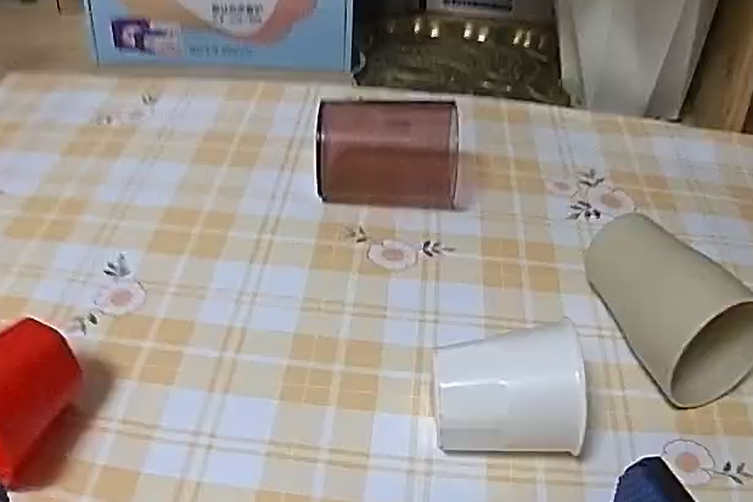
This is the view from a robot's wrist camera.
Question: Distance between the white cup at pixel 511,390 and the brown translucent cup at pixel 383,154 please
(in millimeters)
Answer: 206mm

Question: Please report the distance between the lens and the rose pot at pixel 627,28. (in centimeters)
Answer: 58.0cm

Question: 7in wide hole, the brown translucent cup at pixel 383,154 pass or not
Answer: yep

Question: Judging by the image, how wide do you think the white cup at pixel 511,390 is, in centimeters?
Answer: 6.8cm

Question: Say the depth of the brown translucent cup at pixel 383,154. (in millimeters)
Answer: 477mm

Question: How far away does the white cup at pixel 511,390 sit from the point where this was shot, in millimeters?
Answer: 317mm

